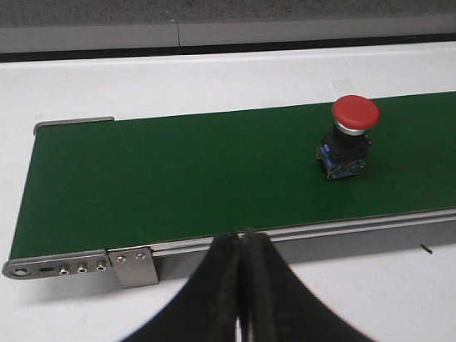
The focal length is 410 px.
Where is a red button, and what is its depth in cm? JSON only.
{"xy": [357, 112], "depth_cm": 32.7}
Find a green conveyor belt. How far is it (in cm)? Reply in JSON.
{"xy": [112, 184], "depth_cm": 36.9}
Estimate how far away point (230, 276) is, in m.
0.094
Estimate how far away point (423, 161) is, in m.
0.398
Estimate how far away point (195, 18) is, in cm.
55.9
